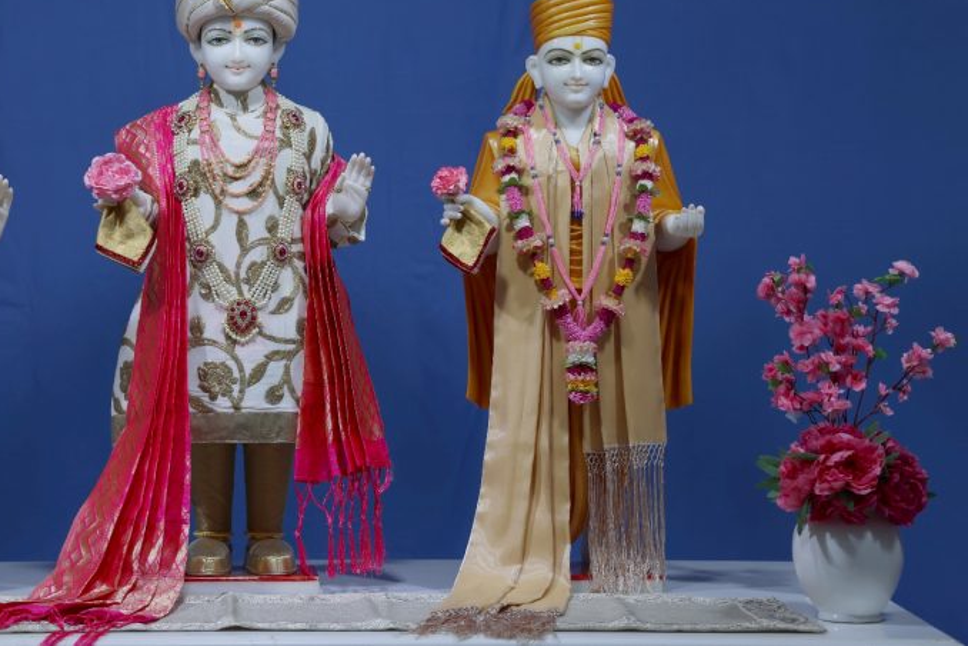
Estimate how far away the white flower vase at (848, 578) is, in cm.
663.3
